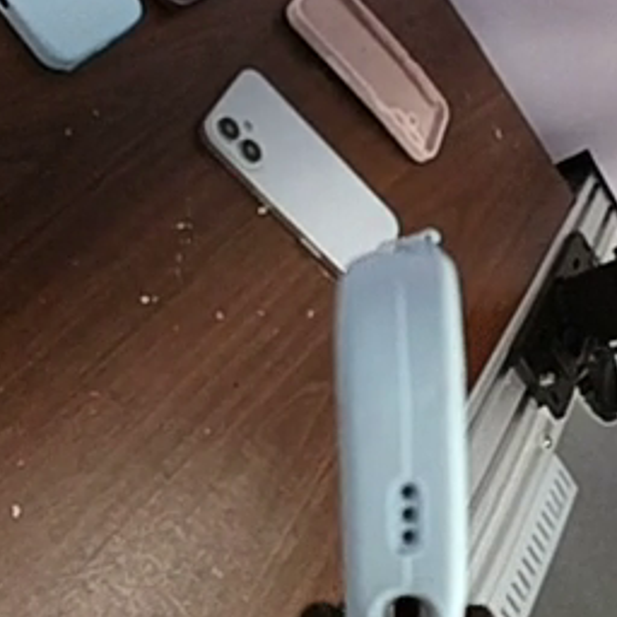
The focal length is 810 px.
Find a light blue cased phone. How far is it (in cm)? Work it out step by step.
Location: (401, 377)
Edges: (342, 504), (465, 500)
Size in pixels = sqrt((465 - 342)^2 + (504 - 500)^2) = 123 px
True size: about 1.2 cm
Distance = focal length * true size / size in pixels = 810 * 1.2 / 123 = 7.9 cm
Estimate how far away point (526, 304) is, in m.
0.634
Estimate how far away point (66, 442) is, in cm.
31.5
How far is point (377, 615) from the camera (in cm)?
7.1
